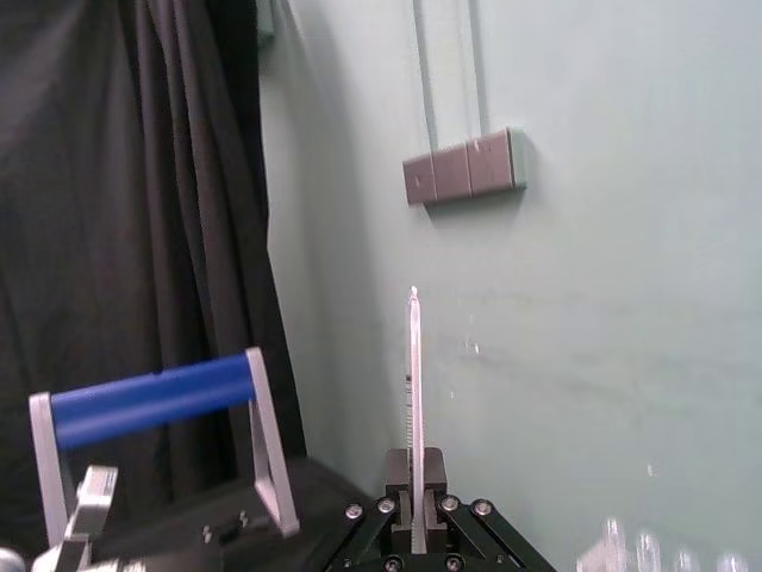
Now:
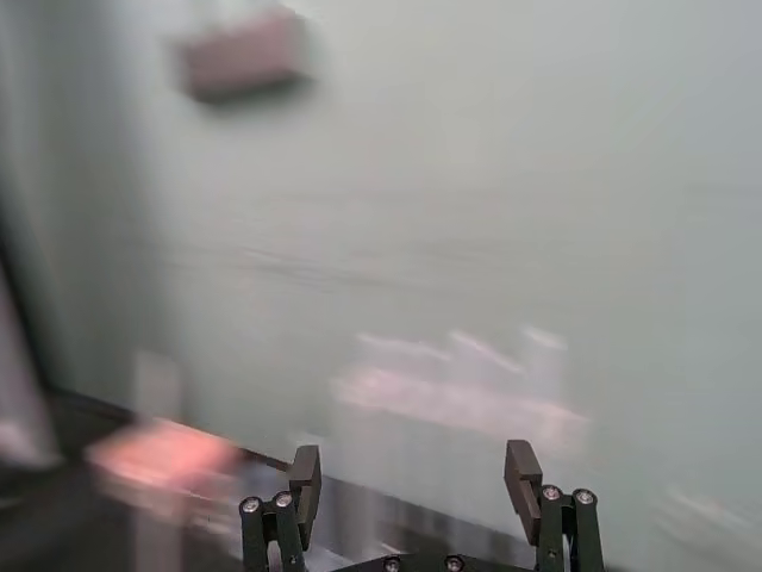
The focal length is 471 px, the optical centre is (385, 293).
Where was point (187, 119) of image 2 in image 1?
[411, 222]
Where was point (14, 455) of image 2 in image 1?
[269, 517]
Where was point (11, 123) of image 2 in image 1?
[277, 220]
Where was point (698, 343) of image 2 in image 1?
out of view
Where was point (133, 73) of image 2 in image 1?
[370, 183]
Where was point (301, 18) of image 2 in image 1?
[521, 136]
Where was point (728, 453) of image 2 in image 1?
out of view
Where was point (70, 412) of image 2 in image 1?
[306, 479]
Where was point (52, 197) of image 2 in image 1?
[300, 278]
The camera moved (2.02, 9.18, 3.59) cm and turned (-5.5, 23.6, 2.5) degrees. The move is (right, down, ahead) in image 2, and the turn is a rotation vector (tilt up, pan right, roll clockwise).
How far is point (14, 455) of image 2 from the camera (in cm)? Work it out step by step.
Same point in image 1: (269, 517)
Lens distortion: small
Without the rotation = (269, 517) rotated by (5.5, -23.6, -2.5) degrees = (48, 514)
Disparity in y = 514 - 455 = 59 px
Pixels from centre = 514 - 293 = 221 px
Depth = (focal length × move down - pixels from centre × move ahead) / disparity = (471 × 9.18 - 221 × 3.59) / 59 = (4323.78 - 793.39) / 59 = 3530.39 / 59 = 59.8 cm
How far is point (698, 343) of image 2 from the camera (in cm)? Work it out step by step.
Same point in image 1: out of view, so can't triangulate
Depth ≈ 54.3 cm
